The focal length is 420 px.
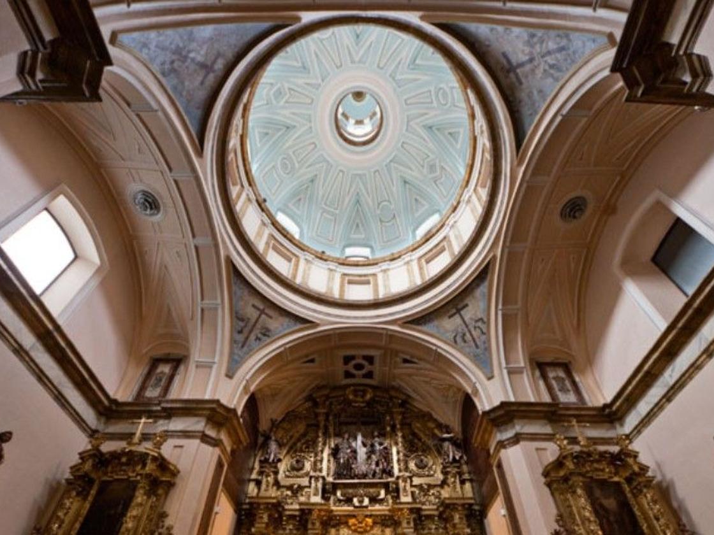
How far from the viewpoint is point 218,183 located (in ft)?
32.7

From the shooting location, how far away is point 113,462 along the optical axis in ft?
25.4

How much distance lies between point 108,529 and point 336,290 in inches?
307

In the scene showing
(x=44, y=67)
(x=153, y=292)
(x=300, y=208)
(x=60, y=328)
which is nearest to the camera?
(x=44, y=67)

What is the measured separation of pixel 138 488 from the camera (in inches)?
290

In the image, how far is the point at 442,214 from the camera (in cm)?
1503

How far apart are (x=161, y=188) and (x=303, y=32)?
14.4 feet

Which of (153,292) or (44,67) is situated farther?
(153,292)

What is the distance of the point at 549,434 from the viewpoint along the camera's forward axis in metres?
8.64

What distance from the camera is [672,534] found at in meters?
6.48

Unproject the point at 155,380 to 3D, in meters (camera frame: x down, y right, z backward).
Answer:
(2.67, -4.74, -10.04)

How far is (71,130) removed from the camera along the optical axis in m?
8.27

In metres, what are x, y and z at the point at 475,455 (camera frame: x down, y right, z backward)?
(5.27, 3.32, -11.81)

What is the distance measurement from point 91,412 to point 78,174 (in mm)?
4788

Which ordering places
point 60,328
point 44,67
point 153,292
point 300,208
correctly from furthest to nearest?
point 300,208 > point 153,292 > point 60,328 > point 44,67

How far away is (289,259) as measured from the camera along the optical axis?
43.5ft

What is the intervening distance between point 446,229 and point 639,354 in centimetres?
625

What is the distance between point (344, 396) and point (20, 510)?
8.44 metres

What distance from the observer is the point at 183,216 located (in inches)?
378

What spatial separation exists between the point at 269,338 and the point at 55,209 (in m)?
5.44

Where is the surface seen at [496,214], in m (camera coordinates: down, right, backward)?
(-1.29, 3.39, -10.24)

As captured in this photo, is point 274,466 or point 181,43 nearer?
point 181,43

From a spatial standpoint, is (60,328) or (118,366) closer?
(60,328)
